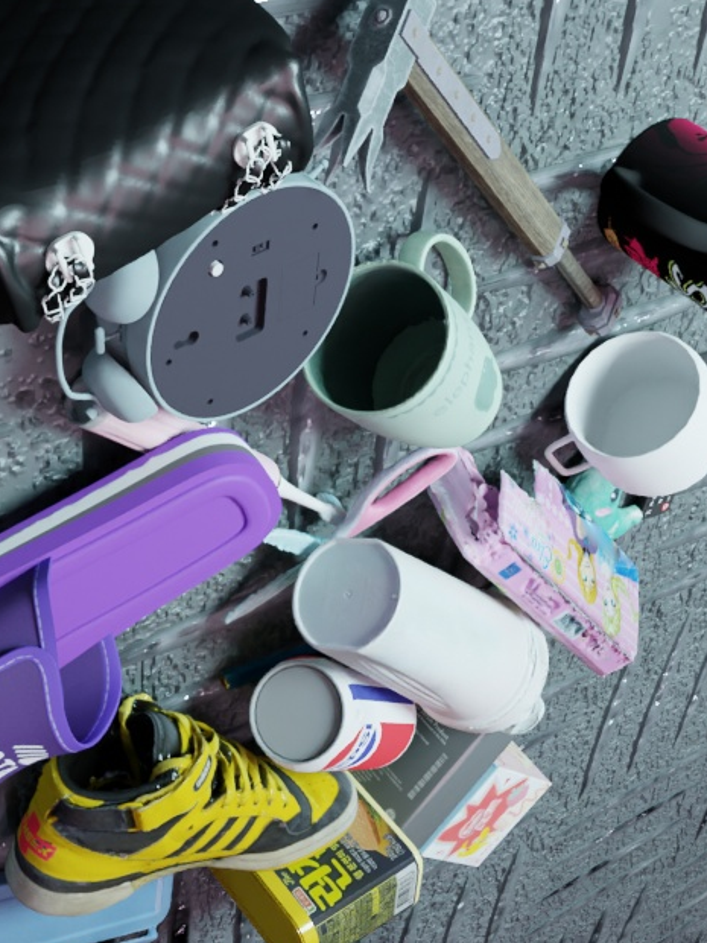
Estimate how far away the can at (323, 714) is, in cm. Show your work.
Opposite edges: (248, 713), (417, 713)
Actual size across the line of sight ~ 10.8 cm
Size in pixels = 417 - 248 = 169 px
Focal length ~ 1400 px
Distance from the camera = focal length * actual size / size in pixels = 1400 * 10.8 / 169 = 89.5 cm
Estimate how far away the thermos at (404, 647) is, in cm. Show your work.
Opposite edges: (301, 565), (545, 708)
Actual size across the line of sight ~ 17.6 cm
Size in pixels = sqrt((545 - 301)**2 + (708 - 565)**2) = 283 px
Distance from the camera = focal length * actual size / size in pixels = 1400 * 17.6 / 283 = 87.1 cm
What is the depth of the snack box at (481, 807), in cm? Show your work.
Opposite edges: (521, 749), (429, 860)
Actual size across the line of sight ~ 11.1 cm
Size in pixels = sqrt((521 - 429)**2 + (860 - 749)**2) = 144 px
Distance from the camera = focal length * actual size / size in pixels = 1400 * 11.1 / 144 = 107.9 cm
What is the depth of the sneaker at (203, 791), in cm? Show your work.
Opposite edges: (6, 873), (358, 787)
Actual size across the line of sight ~ 22.3 cm
Size in pixels = sqrt((358 - 6)**2 + (873 - 787)**2) = 362 px
Distance from the camera = focal length * actual size / size in pixels = 1400 * 22.3 / 362 = 86.2 cm
